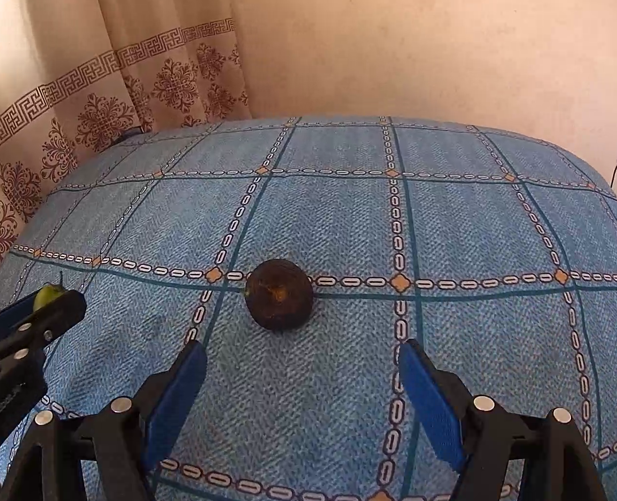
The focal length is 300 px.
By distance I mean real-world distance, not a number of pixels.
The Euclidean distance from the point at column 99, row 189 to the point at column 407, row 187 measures 36.4 cm.
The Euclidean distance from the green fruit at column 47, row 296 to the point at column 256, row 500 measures 15.8 cm.
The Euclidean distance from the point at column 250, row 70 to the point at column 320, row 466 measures 109.6 cm.
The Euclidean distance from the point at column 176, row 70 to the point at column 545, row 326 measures 77.7 cm.
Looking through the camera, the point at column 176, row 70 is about 55.6 cm away.
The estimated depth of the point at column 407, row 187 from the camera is 25.0 cm.
